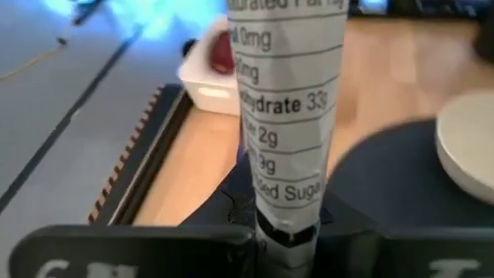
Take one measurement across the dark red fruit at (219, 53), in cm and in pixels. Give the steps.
Physical size ≈ 7.7 cm
Endpoints: (216, 36), (224, 75)
Size in the image = √((224 - 216)² + (75 - 36)²) = 40 px
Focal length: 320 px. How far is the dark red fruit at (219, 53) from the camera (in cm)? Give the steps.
Distance = focal length · physical size / size in the image = 320 · 7.7 / 40 = 61.6 cm
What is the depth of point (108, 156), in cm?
169.4
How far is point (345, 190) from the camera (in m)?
0.43
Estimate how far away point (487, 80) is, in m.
0.52
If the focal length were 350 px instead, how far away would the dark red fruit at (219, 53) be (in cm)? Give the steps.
Distance = focal length · physical size / size in the image = 350 · 7.7 / 40 = 67.4 cm
